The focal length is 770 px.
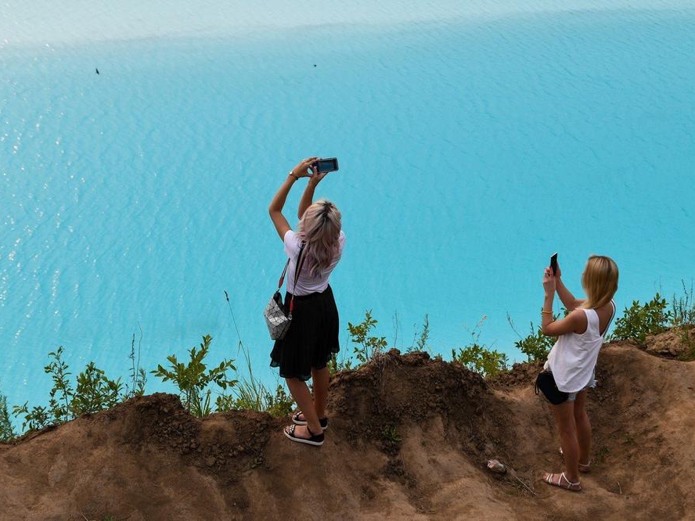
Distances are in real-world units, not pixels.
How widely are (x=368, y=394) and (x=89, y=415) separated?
5.30 feet

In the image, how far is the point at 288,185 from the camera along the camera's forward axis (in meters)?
4.11

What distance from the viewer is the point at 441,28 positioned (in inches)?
652

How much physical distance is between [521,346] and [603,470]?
1243 millimetres

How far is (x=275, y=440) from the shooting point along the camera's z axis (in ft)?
14.5

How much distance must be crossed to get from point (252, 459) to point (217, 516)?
38 cm

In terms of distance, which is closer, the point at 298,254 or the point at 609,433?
the point at 298,254

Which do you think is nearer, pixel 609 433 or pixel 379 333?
pixel 609 433

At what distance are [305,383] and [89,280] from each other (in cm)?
584

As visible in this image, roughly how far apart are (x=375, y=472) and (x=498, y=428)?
94cm

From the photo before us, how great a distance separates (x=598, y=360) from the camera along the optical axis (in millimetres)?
5294

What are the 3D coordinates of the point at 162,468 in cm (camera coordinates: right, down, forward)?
(-99, 112, 417)

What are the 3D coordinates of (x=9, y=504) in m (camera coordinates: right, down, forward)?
(-1.66, 1.20, 3.83)

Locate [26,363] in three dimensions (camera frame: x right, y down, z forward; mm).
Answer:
(-3316, 1062, 8040)

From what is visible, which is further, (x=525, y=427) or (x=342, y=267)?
(x=342, y=267)

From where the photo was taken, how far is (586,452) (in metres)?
4.54

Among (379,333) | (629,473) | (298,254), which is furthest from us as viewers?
(379,333)

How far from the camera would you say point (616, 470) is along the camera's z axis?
4.64 m

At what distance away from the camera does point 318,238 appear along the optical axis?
12.3 ft

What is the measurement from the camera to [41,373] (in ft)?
25.9

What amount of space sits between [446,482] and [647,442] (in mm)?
1310

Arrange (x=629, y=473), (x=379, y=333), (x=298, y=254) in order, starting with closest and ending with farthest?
(x=298, y=254)
(x=629, y=473)
(x=379, y=333)

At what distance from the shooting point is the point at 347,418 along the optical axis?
4633 millimetres
